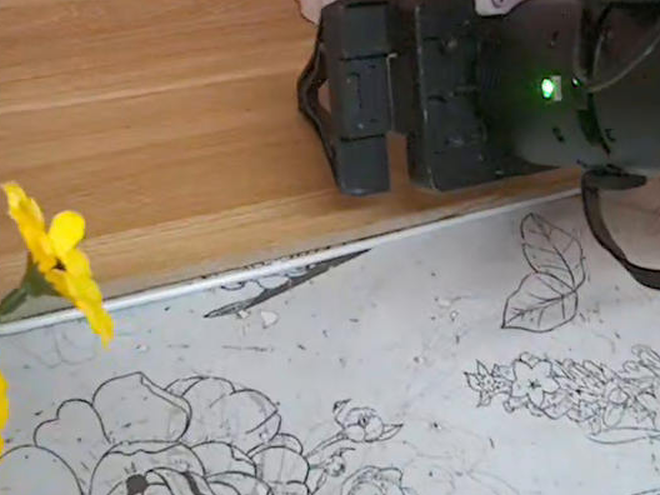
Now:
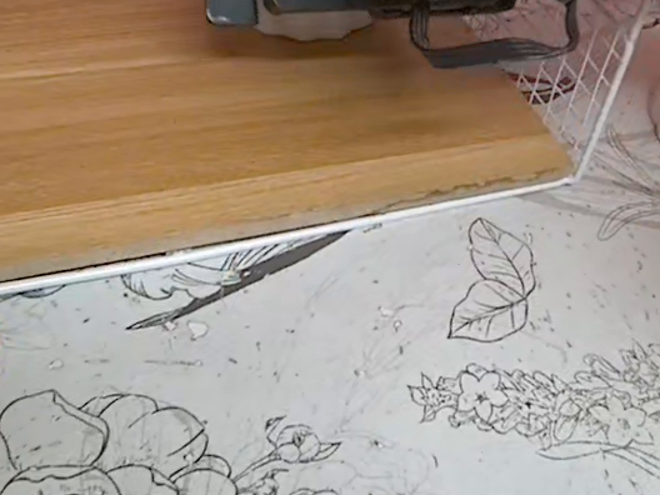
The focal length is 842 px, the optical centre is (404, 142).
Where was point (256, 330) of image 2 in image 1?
[323, 319]
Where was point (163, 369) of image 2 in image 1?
[238, 354]
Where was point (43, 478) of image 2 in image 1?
[134, 451]
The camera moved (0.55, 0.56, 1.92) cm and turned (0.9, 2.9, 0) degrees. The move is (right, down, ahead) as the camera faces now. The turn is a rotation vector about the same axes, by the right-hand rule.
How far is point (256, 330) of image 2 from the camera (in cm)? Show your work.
Match in image 1: (323, 319)
Lens distortion: small, but non-square pixels can throw off triangulation
Estimated depth ≈ 30.5 cm
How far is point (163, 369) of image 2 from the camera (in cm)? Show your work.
Match in image 1: (238, 354)
Lens distortion: small, but non-square pixels can throw off triangulation
Estimated depth ≈ 28.6 cm
